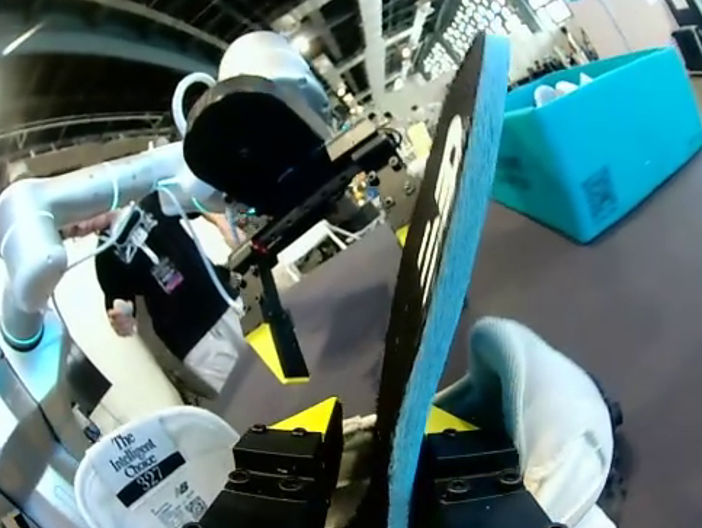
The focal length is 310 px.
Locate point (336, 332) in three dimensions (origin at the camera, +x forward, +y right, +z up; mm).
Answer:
(447, -22, -101)

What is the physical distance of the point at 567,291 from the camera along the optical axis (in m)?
0.212

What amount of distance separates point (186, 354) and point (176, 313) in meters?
0.183

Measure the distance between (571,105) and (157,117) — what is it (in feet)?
24.201

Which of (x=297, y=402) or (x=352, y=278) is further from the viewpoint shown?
(x=352, y=278)

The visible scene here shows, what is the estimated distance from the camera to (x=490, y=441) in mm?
69

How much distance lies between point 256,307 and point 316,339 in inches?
12.43

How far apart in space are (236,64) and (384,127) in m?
0.206

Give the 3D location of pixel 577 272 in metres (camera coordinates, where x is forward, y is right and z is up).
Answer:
(0.219, 0.201, -0.004)

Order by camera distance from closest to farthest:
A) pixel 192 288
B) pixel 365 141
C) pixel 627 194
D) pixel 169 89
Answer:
1. pixel 365 141
2. pixel 627 194
3. pixel 192 288
4. pixel 169 89

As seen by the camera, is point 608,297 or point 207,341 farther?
point 207,341

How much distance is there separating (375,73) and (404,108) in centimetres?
113.4

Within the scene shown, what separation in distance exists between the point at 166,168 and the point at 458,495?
0.711 m

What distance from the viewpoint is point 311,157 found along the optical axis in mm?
178

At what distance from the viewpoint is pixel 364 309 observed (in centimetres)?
45.3

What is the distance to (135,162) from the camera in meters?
0.497

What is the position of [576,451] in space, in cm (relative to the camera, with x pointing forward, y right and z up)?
(5.8, 6.4, -5.3)

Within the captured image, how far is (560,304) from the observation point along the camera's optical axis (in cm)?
20.8

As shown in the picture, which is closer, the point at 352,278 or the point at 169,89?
the point at 352,278

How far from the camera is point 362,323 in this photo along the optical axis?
417 mm

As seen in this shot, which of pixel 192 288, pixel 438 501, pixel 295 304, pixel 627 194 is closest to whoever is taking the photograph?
pixel 438 501

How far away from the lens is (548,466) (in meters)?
0.058

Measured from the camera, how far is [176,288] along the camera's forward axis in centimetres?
108.4
